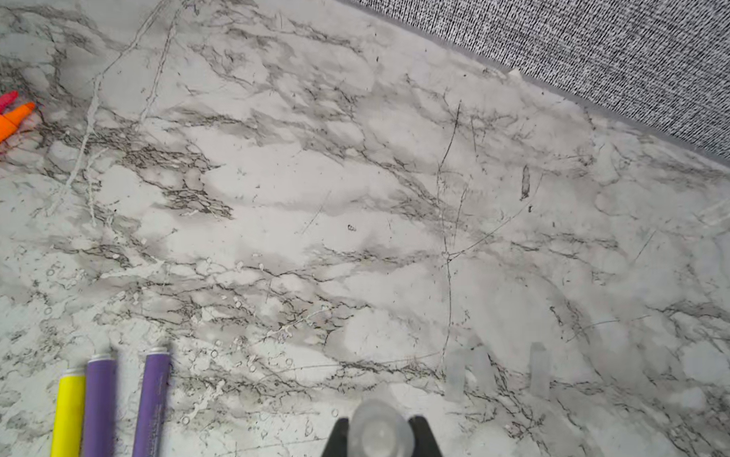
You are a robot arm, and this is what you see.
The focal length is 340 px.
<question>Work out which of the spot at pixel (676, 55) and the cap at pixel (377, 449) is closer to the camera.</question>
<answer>The cap at pixel (377, 449) is closest.</answer>
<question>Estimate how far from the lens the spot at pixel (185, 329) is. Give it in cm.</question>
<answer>Maybe 28.5cm.</answer>
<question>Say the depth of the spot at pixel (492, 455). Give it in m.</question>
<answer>Depth: 0.263m.</answer>
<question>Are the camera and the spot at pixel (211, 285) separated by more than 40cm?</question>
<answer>no</answer>
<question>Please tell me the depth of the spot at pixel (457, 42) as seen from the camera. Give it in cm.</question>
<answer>Depth: 46.9cm.</answer>
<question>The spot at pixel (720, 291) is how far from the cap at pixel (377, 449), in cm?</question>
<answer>The distance is about 47.2cm.</answer>
